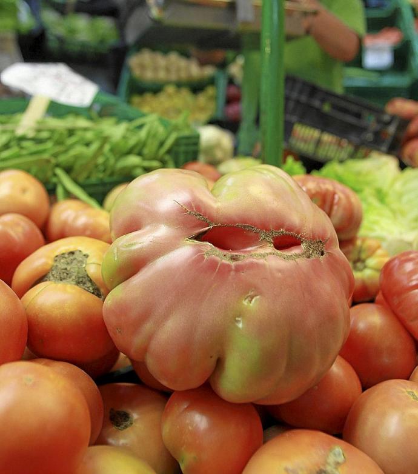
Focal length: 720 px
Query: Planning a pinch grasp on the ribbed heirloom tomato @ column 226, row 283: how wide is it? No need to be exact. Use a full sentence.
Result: From the image, the width of the ribbed heirloom tomato @ column 226, row 283 is estimated at 14cm.
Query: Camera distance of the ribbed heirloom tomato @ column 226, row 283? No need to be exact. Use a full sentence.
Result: The estimated depth of the ribbed heirloom tomato @ column 226, row 283 from the camera is 38cm.
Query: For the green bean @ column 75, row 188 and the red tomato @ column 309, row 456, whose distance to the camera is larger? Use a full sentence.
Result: Checking the green bean @ column 75, row 188 against the red tomato @ column 309, row 456, the farther from the camera turns out to be the green bean.
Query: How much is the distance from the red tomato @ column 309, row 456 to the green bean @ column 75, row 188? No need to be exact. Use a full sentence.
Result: A string stretched from the red tomato @ column 309, row 456 to the green bean @ column 75, row 188 would measure 39cm.
